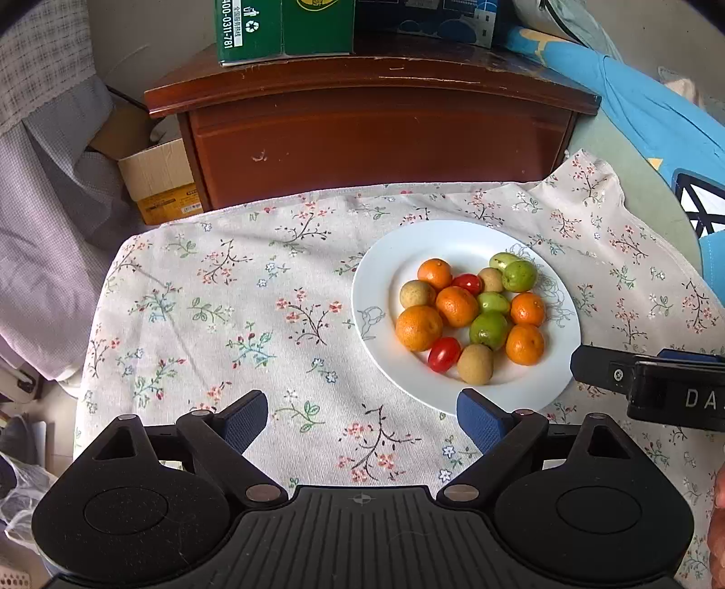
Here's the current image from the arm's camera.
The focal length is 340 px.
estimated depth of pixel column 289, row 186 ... 33.2 centimetres.
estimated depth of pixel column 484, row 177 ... 37.6 centimetres.
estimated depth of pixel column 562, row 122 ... 31.6 centimetres.
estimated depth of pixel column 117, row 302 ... 26.6 centimetres.
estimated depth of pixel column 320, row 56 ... 21.9 centimetres.
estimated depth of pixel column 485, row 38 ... 36.2 centimetres.
